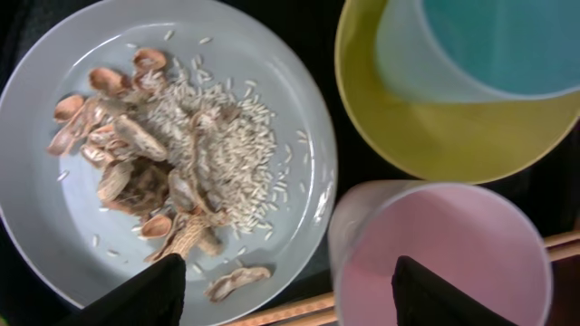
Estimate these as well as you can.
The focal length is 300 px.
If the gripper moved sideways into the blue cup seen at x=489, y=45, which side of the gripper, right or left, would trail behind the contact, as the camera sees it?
Left.
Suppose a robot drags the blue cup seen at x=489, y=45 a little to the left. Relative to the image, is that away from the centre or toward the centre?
Toward the centre.
